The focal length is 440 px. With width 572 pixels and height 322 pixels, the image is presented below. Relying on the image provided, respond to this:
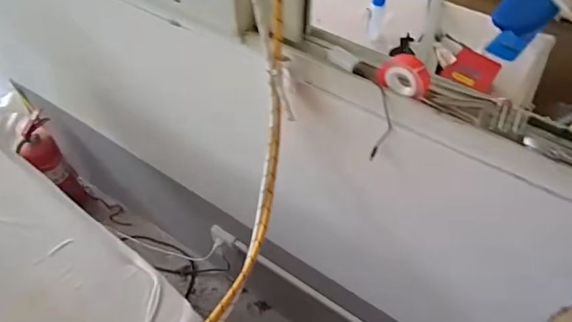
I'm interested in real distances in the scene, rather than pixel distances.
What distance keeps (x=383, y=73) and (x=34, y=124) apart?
1424 millimetres

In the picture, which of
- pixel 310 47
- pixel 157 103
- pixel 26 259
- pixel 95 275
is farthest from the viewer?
pixel 157 103

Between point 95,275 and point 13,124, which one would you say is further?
point 13,124

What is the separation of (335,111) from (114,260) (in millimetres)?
487

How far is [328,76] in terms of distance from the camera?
67.7cm

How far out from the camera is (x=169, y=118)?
1435 mm

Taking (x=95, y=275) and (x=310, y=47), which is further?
(x=95, y=275)

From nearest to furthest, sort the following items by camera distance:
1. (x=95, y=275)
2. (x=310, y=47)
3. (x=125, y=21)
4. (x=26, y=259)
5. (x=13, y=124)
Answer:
1. (x=310, y=47)
2. (x=95, y=275)
3. (x=26, y=259)
4. (x=125, y=21)
5. (x=13, y=124)

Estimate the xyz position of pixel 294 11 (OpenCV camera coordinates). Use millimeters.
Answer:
(13, -226, 661)

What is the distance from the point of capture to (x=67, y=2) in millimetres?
1209

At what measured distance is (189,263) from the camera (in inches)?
68.10

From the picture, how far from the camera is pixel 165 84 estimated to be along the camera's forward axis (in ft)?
4.565

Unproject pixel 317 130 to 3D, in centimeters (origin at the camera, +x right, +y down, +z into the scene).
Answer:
(5.7, -5.6, 79.5)

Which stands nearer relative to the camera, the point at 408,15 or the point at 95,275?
the point at 95,275

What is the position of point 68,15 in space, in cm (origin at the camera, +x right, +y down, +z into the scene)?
(-61.7, -41.4, 123.8)

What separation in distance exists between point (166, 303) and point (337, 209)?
41.5 centimetres

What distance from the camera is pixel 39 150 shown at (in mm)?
1597

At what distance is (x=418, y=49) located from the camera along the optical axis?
3.780ft

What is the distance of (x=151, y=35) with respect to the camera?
1.318 m

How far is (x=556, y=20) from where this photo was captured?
1452mm

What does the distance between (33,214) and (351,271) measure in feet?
2.404

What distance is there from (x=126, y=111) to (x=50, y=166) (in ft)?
1.720

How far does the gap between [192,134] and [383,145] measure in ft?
3.021
